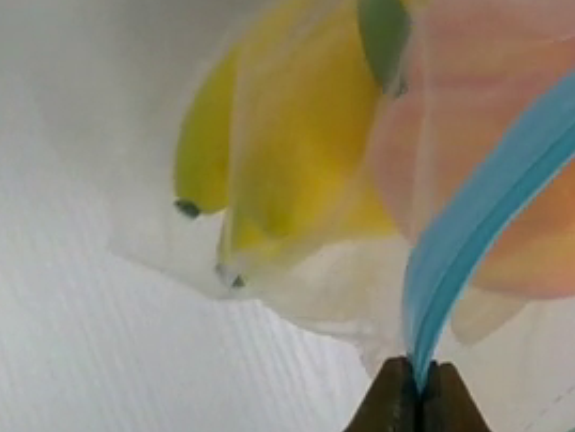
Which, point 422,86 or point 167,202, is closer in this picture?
point 422,86

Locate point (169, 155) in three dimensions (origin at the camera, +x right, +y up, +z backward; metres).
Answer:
(-0.042, 0.022, -0.321)

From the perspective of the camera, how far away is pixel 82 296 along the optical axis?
32.5 centimetres

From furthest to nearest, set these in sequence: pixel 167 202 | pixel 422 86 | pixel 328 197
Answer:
pixel 167 202, pixel 328 197, pixel 422 86

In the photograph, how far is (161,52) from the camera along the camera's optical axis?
12.28 inches

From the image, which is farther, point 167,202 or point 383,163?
point 167,202

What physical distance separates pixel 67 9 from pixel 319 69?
0.118 m

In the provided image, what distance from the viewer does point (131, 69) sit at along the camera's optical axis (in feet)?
1.021

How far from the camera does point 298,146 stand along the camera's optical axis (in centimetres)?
22.8

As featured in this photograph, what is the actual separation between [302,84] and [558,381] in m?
0.225

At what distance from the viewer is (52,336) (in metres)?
0.326

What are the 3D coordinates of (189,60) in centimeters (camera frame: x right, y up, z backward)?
(-3.4, 5.5, -31.5)

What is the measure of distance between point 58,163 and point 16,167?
0.55 inches

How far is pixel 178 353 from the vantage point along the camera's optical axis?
339mm

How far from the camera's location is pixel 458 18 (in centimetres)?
20.3

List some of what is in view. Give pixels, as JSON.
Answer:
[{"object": "light-blue zipper", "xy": [563, 118]}]

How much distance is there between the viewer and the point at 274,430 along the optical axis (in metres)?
0.356

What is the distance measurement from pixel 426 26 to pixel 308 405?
20.0cm
